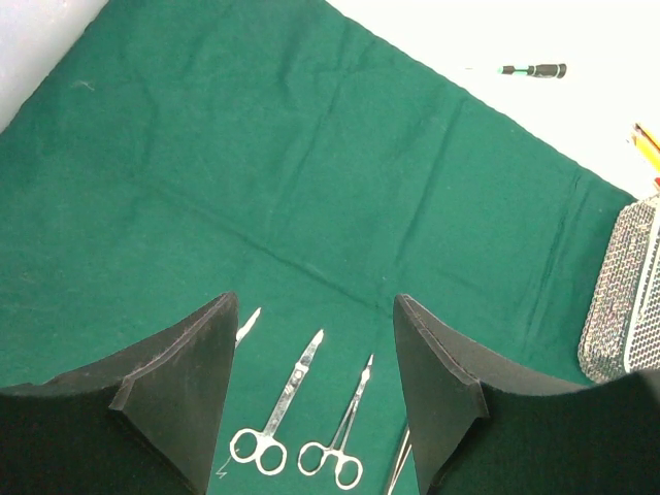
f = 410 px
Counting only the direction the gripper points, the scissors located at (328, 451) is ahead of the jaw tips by 2 centimeters.
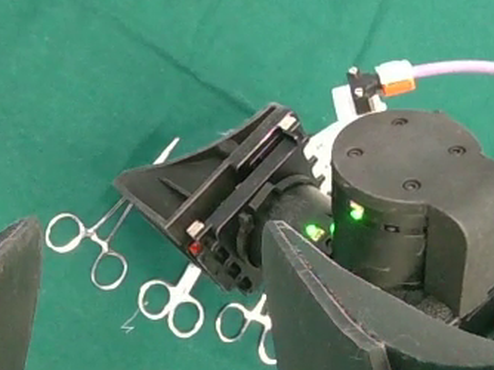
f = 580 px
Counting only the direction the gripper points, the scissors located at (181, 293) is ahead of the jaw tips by 12 centimeters.
